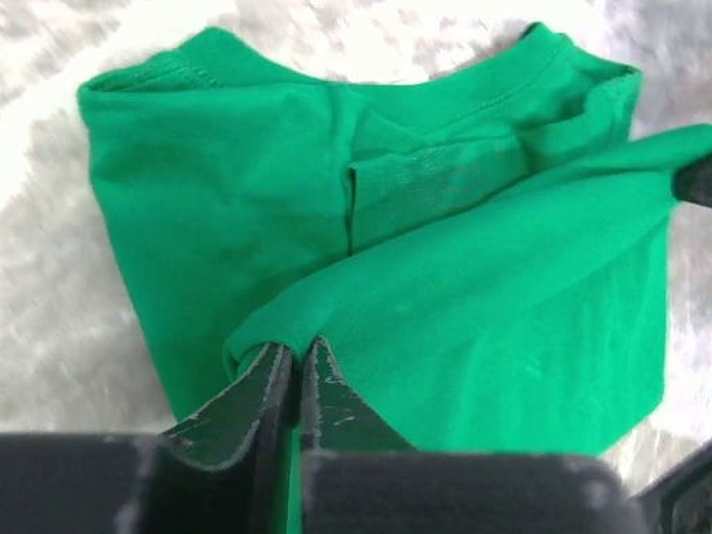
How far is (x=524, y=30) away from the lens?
0.272m

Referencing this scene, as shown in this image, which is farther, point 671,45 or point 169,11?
point 671,45

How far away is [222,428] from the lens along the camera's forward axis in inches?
3.17

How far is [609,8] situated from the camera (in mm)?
311

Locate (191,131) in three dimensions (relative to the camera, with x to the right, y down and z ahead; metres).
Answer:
(-0.054, -0.045, 0.174)

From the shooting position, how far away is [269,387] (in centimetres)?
10.0

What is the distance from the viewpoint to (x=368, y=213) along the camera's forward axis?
0.707 ft

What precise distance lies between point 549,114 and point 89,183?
8.31 inches

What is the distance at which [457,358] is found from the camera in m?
0.229

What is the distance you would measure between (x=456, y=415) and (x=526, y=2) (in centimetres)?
20.2

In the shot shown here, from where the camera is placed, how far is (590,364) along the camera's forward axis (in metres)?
0.295

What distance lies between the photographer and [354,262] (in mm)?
184

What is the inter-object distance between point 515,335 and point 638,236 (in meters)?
0.070

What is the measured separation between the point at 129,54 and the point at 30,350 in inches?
3.85

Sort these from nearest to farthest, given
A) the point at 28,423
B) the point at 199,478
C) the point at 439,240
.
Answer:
the point at 199,478 < the point at 28,423 < the point at 439,240

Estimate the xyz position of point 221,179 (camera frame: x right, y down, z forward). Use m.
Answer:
(-0.046, -0.030, 0.182)

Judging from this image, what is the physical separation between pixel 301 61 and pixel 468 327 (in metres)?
0.119

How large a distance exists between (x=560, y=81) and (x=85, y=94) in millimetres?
218

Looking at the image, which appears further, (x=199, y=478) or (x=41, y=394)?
(x=41, y=394)

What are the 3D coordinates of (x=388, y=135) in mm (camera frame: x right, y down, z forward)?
(13, -53, 219)

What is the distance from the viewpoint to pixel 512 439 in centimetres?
26.3

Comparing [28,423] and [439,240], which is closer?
[28,423]

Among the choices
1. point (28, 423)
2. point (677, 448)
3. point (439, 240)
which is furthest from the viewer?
point (677, 448)
